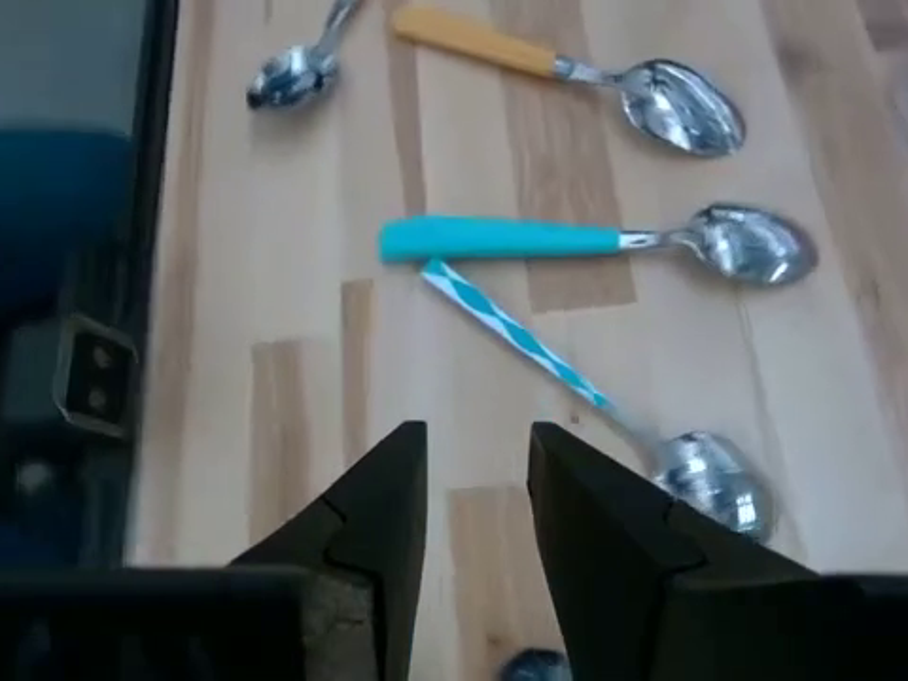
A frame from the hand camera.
Prompt: Is the orange-handled spoon at (564, 69) positioned less than 40 centimetres from the arm's fingertips? Yes or no?
Response: Yes.

Prompt: How far off is the teal-handled spoon at (564, 241) from the fingertips in each gripper direction?
Response: Right: 5.4 centimetres; up: 0.2 centimetres; forward: 17.7 centimetres.

Prompt: Tell me the along-axis distance from the gripper's tips to the pale blue striped spoon at (536, 349).
Response: 15.1 centimetres.

Prompt: left or right of the jaws: the pale blue striped spoon at (536, 349)
Response: Right.

